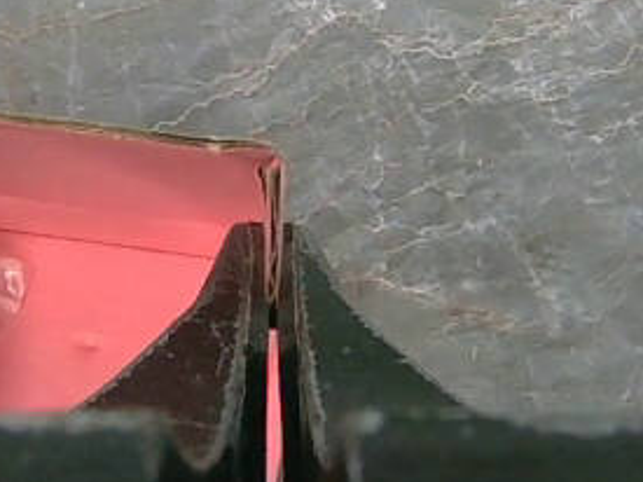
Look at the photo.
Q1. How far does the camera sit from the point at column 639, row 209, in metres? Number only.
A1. 0.233

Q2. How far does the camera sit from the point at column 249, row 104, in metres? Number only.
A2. 0.236

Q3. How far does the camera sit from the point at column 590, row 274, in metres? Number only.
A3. 0.228

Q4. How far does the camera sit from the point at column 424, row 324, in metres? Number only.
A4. 0.224

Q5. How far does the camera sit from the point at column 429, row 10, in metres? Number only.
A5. 0.245

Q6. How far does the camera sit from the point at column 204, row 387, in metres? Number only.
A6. 0.088

